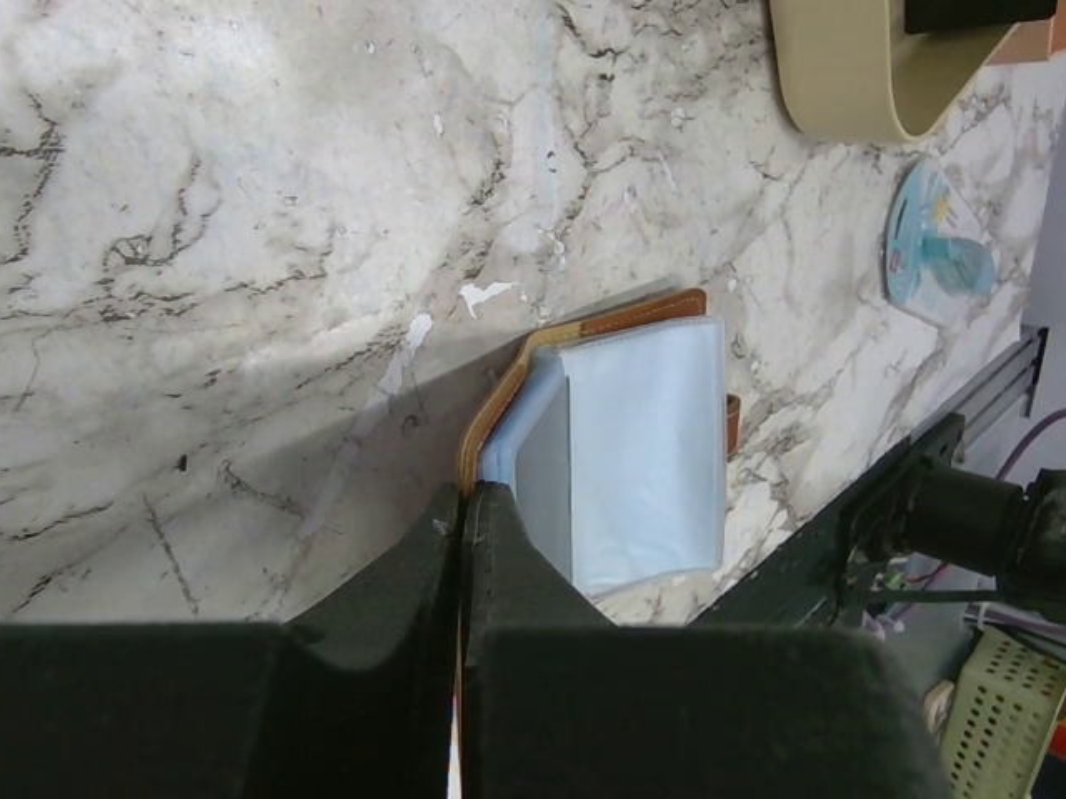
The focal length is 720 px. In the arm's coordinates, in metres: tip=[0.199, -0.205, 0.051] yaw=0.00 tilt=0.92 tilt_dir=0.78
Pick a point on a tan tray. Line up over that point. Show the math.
Tan tray: pixel (873, 82)
Spot straight below the gripper: (357, 448)
Offset right in the picture ≈ 0.176 m
Offset up in the picture ≈ 0.098 m
Picture right, in the arm's axes = (cos(yaw), sin(yaw)) = (cos(0.00), sin(0.00)) = (1.000, 0.000)
Picture up, in the arm's axes = (-sin(yaw), cos(yaw)) = (0.000, 1.000)
Move = offset right * picture right + offset up * picture up = 0.176 * (1.000, 0.000) + 0.098 * (0.000, 1.000) = (0.176, 0.098) m
Goal = tip + move = (0.199, -0.205) + (0.176, 0.098) = (0.375, -0.107) m
Length of the move = sqrt(0.176^2 + 0.098^2) = 0.201 m
Lined up to begin with (within 0.02 m)? 0.201 >= 0.02, so no
